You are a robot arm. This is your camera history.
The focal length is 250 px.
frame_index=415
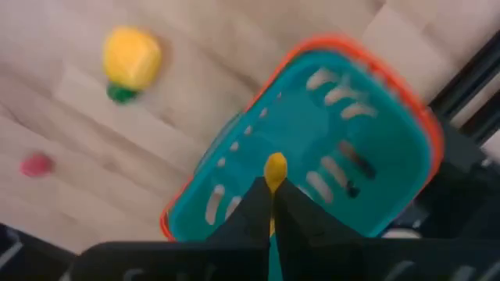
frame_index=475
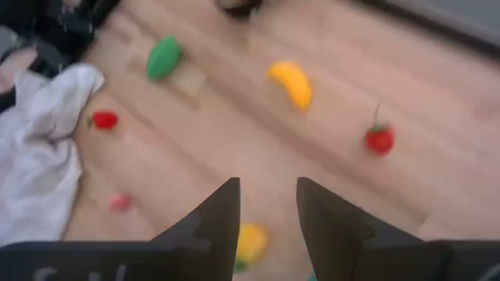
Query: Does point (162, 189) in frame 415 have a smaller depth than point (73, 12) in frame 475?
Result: yes
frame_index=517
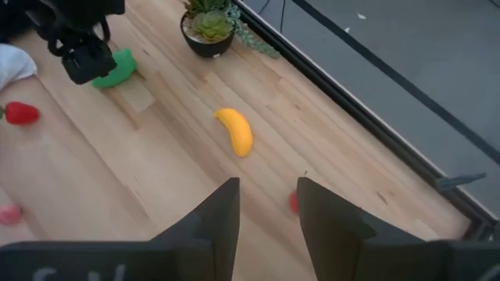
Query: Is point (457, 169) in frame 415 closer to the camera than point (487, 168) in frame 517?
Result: yes
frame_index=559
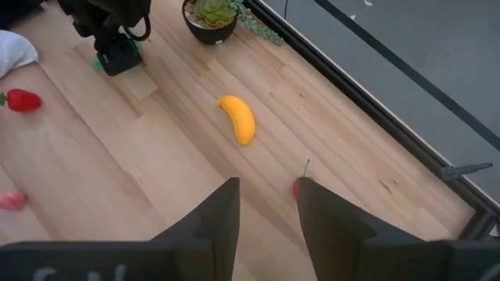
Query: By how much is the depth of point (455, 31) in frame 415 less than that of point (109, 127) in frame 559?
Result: 7 in
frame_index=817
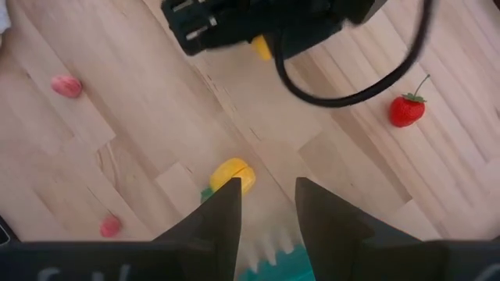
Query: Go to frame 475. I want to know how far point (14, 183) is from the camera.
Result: 20 in
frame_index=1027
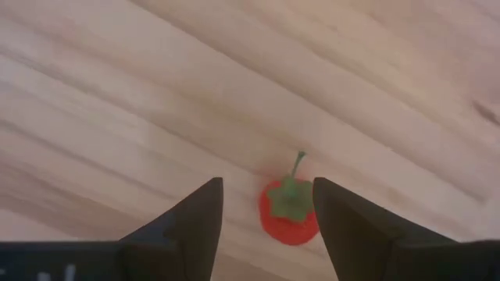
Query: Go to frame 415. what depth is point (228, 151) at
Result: 12 in
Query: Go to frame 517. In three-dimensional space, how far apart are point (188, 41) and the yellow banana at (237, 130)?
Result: 8 in
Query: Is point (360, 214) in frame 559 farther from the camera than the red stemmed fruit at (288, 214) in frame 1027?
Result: no
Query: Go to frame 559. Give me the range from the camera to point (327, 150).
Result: 18 in
